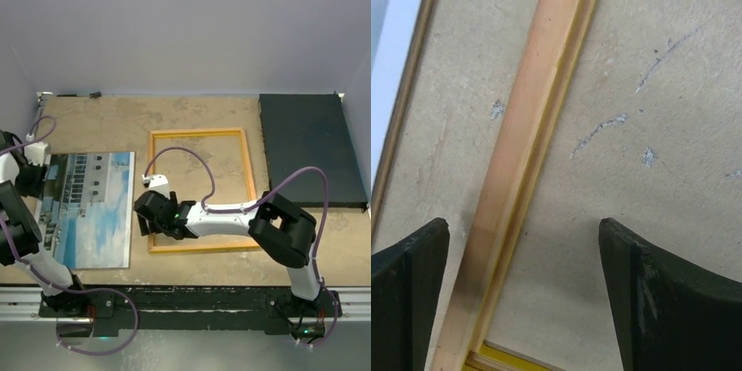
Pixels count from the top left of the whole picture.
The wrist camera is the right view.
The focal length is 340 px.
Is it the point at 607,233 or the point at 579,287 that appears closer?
the point at 607,233

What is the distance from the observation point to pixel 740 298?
6.6 cm

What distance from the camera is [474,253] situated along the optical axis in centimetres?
14.9

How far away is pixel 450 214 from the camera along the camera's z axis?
0.161 meters

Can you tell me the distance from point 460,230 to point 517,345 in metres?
0.068

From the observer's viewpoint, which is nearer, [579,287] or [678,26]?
[678,26]

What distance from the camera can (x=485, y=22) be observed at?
145 millimetres

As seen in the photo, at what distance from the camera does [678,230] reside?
6.18 inches

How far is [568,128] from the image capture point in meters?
0.152

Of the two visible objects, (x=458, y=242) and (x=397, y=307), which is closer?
(x=397, y=307)

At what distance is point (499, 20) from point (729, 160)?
11.7cm

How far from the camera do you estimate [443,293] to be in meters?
0.168

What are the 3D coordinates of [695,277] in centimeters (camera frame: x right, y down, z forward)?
(3.4, 2.3, 8.5)

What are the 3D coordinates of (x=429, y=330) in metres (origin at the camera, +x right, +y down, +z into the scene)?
(-0.046, 0.053, 0.117)

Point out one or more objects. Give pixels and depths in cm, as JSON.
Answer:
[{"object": "wooden rail", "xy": [526, 140], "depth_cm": 14.0}]

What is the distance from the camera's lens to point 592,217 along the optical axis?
15.8 cm

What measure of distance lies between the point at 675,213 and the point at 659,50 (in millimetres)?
71

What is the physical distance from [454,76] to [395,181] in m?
0.059
